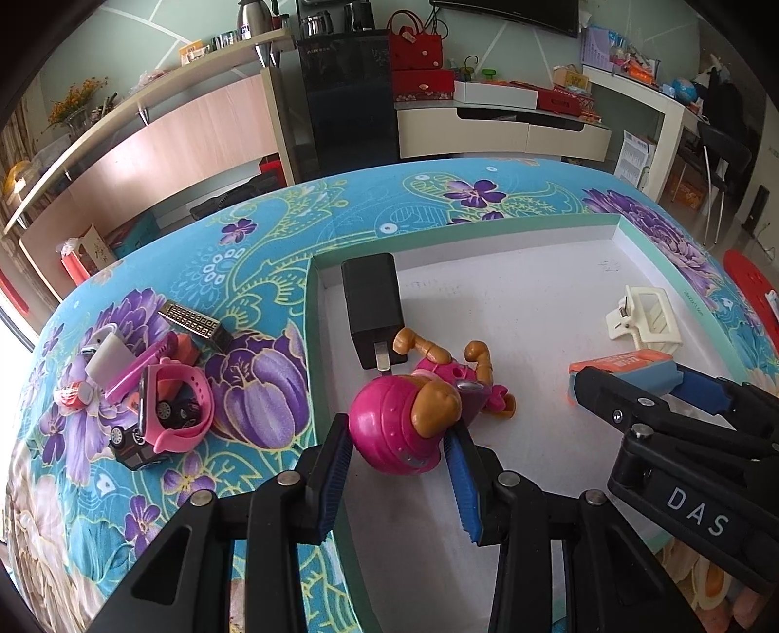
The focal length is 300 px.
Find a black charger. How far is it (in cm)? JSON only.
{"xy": [373, 312], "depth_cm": 14.6}
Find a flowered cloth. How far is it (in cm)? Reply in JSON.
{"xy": [219, 253], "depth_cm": 24.6}
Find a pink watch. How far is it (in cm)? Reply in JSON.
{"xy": [176, 404], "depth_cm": 13.7}
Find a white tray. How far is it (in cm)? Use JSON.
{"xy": [511, 273], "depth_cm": 20.8}
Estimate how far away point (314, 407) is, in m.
0.129
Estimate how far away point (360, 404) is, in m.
0.105
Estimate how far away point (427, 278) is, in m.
0.209
